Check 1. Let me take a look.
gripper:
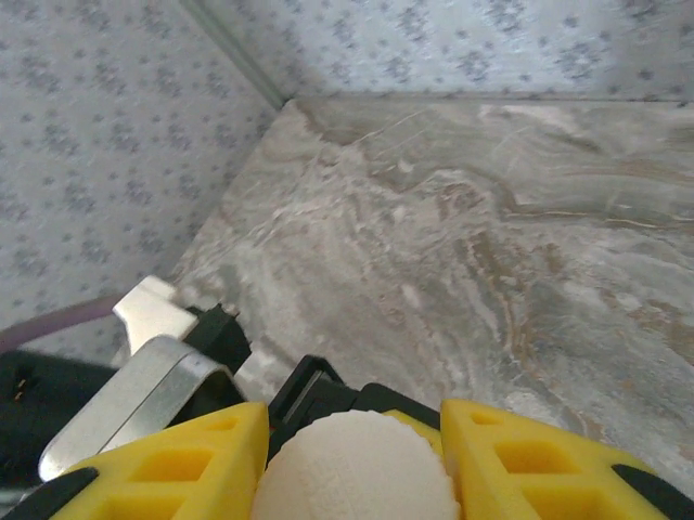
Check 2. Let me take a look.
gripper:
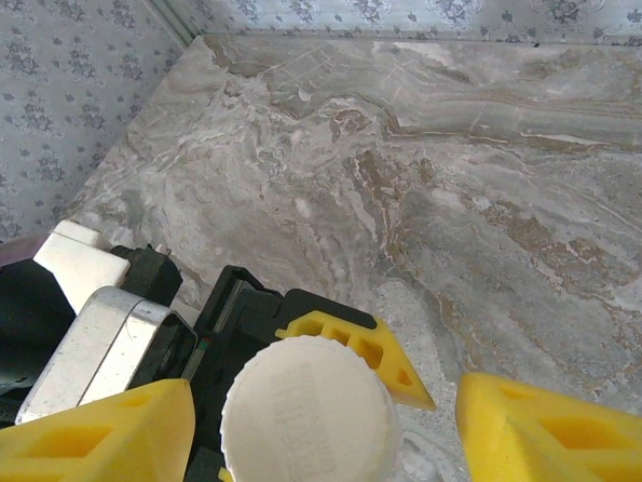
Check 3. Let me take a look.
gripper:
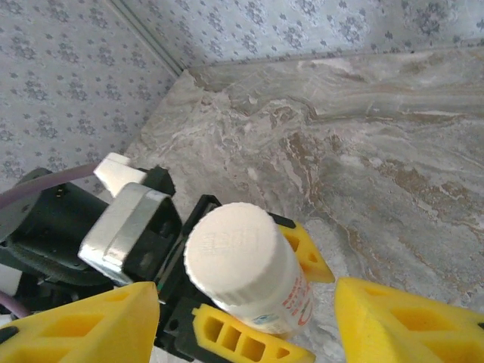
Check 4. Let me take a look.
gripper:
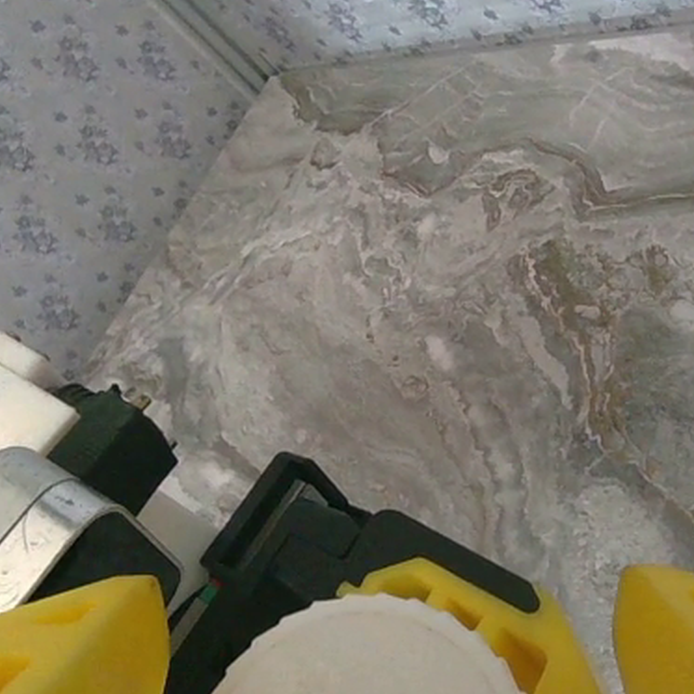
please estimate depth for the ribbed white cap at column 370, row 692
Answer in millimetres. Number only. 81
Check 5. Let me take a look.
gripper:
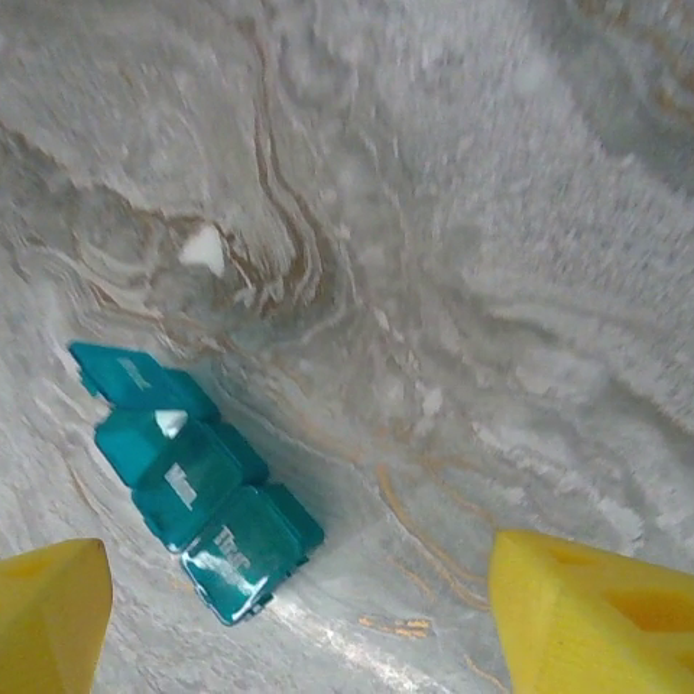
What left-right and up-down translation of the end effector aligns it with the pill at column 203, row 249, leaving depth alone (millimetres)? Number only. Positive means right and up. -36, 12
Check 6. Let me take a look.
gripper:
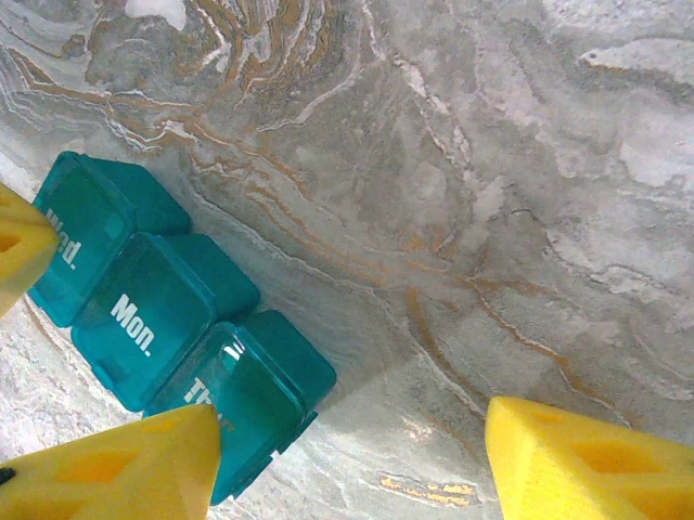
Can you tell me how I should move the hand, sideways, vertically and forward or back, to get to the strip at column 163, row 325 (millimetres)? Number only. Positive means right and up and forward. -43, 17, 12
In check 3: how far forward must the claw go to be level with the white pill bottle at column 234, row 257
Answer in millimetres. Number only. 23
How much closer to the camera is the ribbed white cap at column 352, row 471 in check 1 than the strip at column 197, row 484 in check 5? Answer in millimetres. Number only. 110
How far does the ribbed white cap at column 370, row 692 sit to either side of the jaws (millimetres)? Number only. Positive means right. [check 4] -2
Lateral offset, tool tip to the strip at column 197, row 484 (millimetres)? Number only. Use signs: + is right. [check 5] -32
